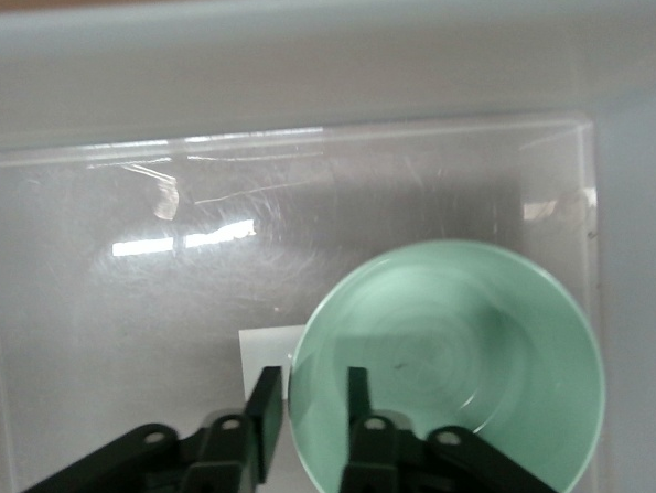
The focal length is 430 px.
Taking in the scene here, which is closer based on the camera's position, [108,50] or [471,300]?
[108,50]

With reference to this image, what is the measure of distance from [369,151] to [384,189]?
0.061 feet

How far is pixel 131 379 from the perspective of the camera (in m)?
0.207

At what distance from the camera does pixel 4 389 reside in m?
0.207

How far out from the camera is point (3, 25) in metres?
0.099

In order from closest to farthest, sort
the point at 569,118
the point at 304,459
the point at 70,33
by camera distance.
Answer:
the point at 70,33 → the point at 304,459 → the point at 569,118

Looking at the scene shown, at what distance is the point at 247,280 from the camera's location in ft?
0.668

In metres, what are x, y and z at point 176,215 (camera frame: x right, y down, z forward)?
(-0.071, -0.014, 0.202)

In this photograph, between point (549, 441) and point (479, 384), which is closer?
point (549, 441)

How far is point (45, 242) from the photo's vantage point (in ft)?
0.666

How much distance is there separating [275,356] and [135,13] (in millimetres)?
152

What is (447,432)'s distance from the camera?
0.360 ft

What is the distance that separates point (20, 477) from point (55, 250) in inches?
4.41

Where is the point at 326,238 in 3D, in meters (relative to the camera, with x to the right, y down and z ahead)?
(0.000, -0.004, 0.202)

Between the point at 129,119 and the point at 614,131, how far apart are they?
0.209 metres

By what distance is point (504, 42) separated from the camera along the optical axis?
0.125 meters

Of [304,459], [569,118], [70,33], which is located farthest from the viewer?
[569,118]

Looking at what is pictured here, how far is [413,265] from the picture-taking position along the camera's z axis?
197 millimetres

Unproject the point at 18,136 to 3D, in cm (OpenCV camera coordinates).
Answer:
(-12.7, -4.5, 17.8)

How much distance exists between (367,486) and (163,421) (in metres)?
0.155

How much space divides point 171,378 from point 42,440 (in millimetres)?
70

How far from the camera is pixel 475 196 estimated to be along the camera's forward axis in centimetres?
20.0

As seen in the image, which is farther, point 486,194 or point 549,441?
point 486,194
